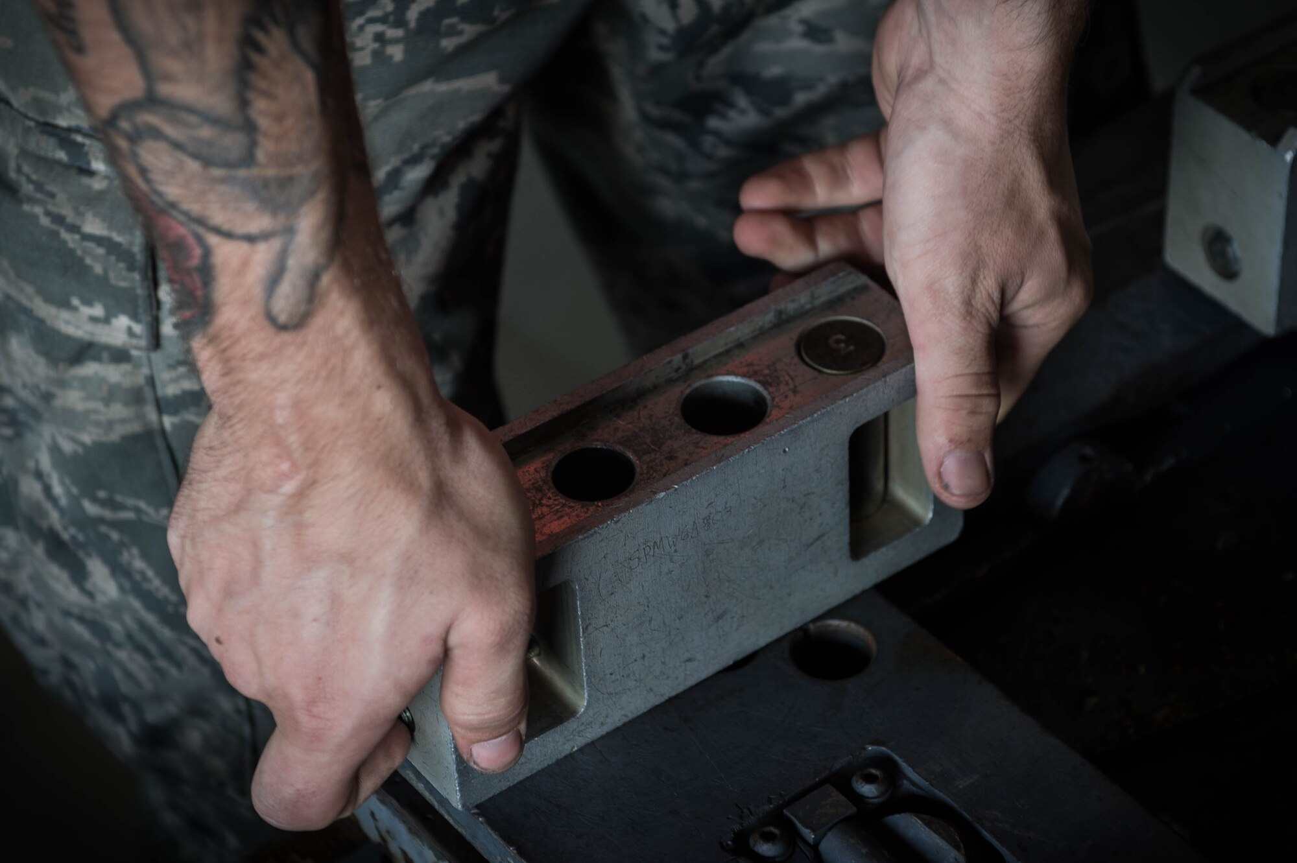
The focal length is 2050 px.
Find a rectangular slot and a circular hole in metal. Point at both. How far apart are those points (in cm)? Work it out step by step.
Rectangular slot: pixel (555, 661), depth ≈ 58.7 cm
Circular hole in metal: pixel (832, 650), depth ≈ 62.9 cm
Offset across the image ≈ 8.3 cm
Depth offset = 62.9 - 58.7 = 4.2 cm
Straight-line distance = sqrt(offset across the image^2 + depth offset^2) = sqrt(8.3^2 + 4.2^2) = 9.3 cm
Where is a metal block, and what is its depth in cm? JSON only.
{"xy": [705, 511], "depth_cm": 56.6}
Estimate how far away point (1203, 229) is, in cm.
72.4
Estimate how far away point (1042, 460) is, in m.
0.694
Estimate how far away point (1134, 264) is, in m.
0.746
